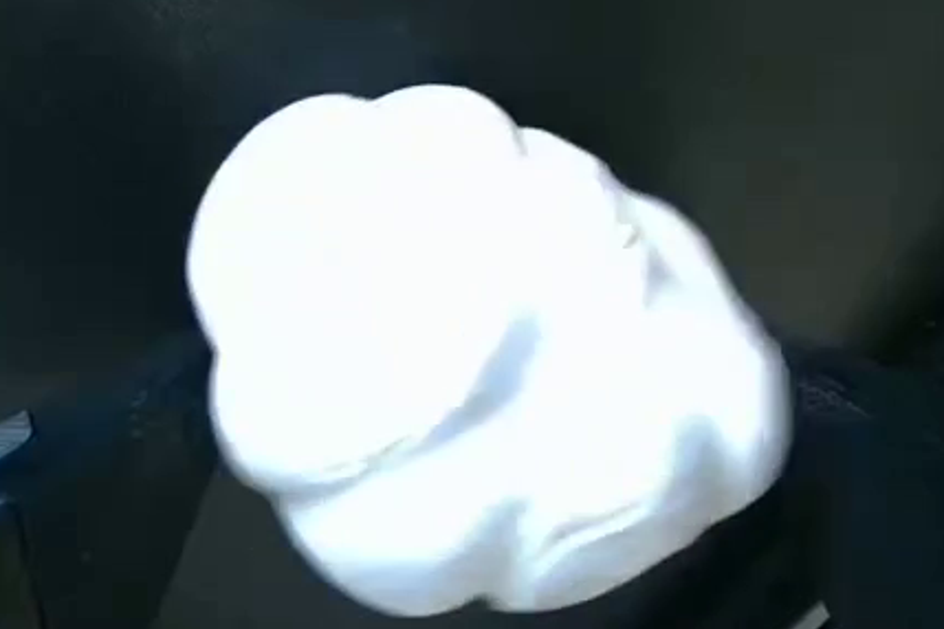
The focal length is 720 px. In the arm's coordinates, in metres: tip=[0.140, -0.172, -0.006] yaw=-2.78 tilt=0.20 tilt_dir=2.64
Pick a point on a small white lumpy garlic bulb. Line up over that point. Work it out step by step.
Small white lumpy garlic bulb: pixel (474, 350)
Where the gripper would land: (495, 363)
Error right in the image ~ -0.007 m
Error up in the image ~ 0.018 m
Image right, in the arm's axes = (cos(yaw), sin(yaw)) = (cos(-2.78), sin(-2.78)) = (-0.935, -0.354)
Image up, in the arm's axes = (-sin(yaw), cos(yaw)) = (0.354, -0.935)
Move = error right * image right + error up * image up = -0.007 * (-0.935, -0.354) + 0.018 * (0.354, -0.935) = (0.013, -0.014) m
New position = tip + move = (0.140, -0.172) + (0.013, -0.014) = (0.153, -0.186) m
Length of the move = sqrt(0.013**2 + (-0.014)**2) = 0.019 m
Lined up before the move (within 0.02 m)? 0.019 < 0.02, so yes
